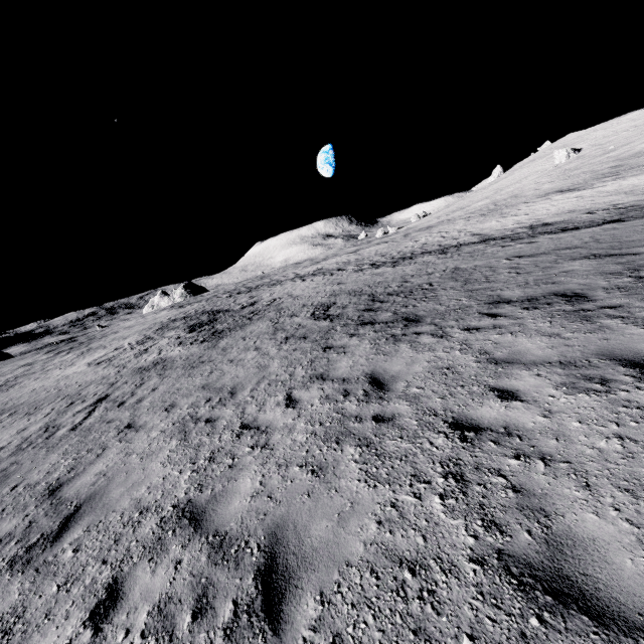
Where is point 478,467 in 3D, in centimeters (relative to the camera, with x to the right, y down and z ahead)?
(187, 174, 385)

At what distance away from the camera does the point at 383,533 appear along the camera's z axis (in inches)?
133

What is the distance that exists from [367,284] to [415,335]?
11.8 meters

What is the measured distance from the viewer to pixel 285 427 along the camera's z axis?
6.11 m

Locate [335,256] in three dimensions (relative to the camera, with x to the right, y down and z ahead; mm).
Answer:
(2900, -14072, 68750)

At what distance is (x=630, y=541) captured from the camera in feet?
8.68

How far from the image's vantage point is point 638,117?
5062cm

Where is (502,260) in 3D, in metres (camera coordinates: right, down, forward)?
(8.57, -2.94, 15.27)

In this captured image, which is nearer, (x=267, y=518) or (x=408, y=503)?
(x=408, y=503)

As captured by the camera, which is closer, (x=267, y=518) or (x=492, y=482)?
(x=492, y=482)

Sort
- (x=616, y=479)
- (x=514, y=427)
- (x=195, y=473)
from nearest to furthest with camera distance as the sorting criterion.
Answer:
(x=616, y=479), (x=514, y=427), (x=195, y=473)

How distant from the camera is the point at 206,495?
4824 mm

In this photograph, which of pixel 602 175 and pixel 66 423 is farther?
pixel 602 175

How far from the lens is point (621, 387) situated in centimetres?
446

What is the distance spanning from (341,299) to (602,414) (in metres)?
14.1

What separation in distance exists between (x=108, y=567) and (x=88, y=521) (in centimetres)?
142

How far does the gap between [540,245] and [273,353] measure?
14434mm

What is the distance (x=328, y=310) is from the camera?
15836 millimetres

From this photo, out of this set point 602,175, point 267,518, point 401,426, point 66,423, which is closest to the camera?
point 267,518

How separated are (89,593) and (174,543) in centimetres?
96

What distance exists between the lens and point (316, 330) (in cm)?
1264

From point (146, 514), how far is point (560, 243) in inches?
729

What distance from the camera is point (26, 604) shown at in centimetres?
384
